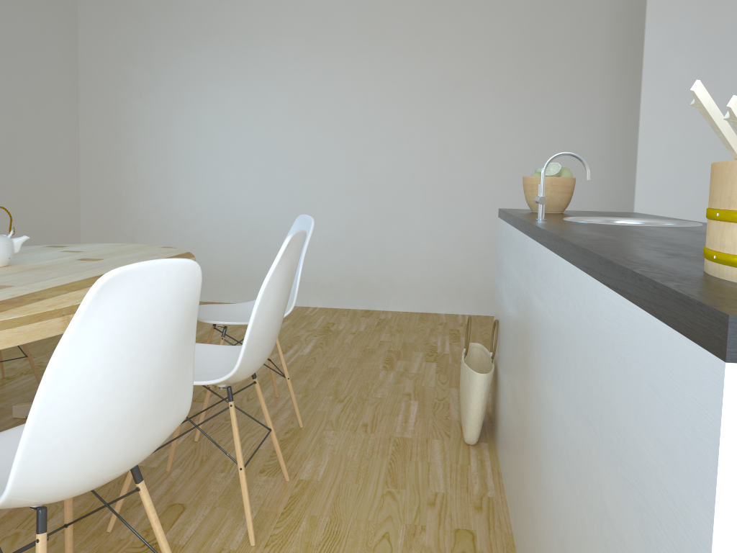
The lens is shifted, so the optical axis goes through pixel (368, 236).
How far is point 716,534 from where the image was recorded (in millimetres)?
540

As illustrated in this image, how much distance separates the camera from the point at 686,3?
354 centimetres

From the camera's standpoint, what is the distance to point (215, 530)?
6.28 feet

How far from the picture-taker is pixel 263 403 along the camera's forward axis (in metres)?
2.15

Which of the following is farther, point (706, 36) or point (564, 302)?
point (706, 36)

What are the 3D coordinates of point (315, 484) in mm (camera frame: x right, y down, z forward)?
(-184, 864, 2220)

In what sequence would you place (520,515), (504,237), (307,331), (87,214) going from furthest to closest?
1. (87,214)
2. (307,331)
3. (504,237)
4. (520,515)

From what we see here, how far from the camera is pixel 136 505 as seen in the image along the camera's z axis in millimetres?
2043

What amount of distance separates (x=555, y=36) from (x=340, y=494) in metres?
3.99

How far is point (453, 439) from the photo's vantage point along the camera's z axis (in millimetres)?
2639

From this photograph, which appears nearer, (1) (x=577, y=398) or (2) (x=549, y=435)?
(1) (x=577, y=398)

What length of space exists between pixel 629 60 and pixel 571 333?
171 inches

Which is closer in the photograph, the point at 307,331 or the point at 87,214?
the point at 307,331

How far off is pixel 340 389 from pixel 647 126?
226cm

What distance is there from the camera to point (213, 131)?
5330 mm

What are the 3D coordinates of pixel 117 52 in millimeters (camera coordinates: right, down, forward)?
(-2116, -1552, 5373)

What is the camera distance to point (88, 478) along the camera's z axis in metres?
1.18

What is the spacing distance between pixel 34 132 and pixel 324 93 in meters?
2.25

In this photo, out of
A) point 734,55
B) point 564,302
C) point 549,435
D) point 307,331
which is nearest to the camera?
point 564,302

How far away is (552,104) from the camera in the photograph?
16.3 feet

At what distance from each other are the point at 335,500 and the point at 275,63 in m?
3.92

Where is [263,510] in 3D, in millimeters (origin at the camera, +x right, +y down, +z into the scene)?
(-337, 875, 2036)

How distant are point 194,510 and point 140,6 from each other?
4520mm
